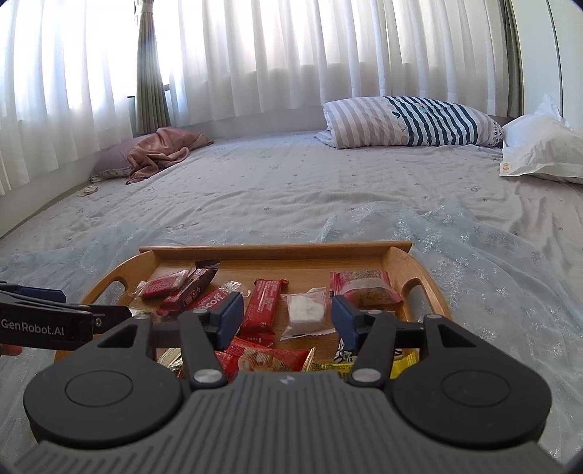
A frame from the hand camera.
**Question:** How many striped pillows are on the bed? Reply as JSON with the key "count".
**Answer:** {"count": 1}

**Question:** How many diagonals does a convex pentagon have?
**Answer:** A convex pentagon has five diagonals.

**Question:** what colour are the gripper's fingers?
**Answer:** The gripper's fingers are black.

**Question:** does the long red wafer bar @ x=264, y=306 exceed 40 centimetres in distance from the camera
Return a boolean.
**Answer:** False

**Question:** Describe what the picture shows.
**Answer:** A black two-fingered gripper is in front of a wooden tray of packaged snacks resting on clear plastic on a bed, with pillows, a crumpled brownish cloth and white curtains behind.

